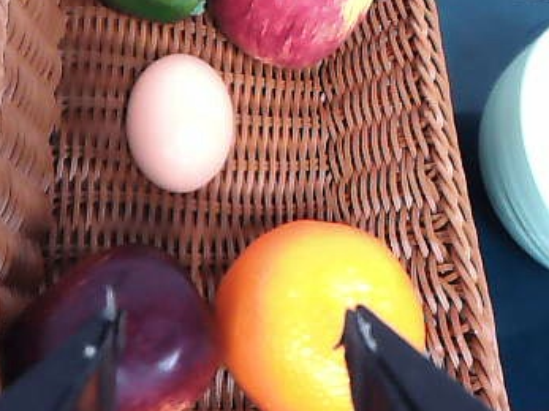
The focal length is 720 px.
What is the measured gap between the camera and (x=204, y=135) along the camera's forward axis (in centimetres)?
27.9

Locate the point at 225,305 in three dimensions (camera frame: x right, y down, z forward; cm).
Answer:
(-1.8, 3.6, 26.3)

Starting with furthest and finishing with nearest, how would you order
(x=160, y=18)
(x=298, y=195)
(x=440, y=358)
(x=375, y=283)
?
(x=298, y=195) → (x=160, y=18) → (x=440, y=358) → (x=375, y=283)

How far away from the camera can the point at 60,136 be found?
0.968ft

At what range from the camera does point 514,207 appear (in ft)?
1.068

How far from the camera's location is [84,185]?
0.971ft

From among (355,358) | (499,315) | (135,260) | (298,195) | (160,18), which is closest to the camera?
(355,358)

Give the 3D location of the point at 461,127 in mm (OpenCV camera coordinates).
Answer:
(102, -43, 396)

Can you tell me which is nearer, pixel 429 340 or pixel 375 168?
pixel 429 340

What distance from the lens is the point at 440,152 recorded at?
303mm

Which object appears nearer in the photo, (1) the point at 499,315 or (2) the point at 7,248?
(2) the point at 7,248

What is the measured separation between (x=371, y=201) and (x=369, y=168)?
1.5cm

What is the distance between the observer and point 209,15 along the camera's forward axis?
34.2 centimetres

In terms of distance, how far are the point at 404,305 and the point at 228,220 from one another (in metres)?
0.091

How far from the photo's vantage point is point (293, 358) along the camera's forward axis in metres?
0.246

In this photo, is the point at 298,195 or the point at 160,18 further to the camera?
the point at 298,195

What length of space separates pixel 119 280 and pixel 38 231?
0.060 m

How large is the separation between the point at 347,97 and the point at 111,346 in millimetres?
249

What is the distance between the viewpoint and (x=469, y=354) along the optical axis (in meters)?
0.281

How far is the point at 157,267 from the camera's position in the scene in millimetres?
236

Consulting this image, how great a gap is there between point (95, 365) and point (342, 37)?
0.239m

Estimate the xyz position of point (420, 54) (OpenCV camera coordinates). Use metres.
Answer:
(0.065, -0.067, 0.319)

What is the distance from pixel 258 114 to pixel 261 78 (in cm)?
2.0
